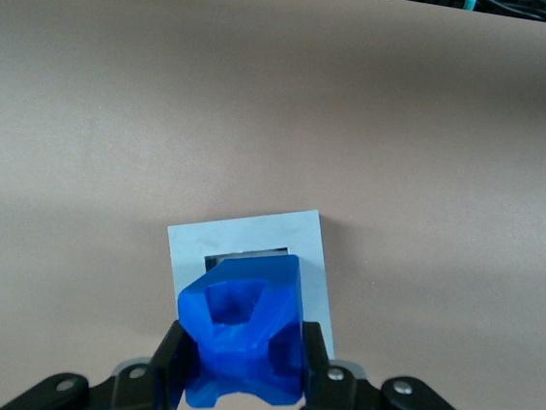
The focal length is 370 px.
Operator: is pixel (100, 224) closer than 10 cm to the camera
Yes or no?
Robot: no
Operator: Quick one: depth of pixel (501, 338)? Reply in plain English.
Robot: The distance between the camera and pixel (501, 338) comes out to 29.0 cm.
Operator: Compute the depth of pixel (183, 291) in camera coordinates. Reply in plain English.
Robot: The camera sees pixel (183, 291) at a depth of 14.1 cm.
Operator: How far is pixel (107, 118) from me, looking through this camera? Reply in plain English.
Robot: The z-distance from the camera to pixel (107, 118) is 30.7 cm.
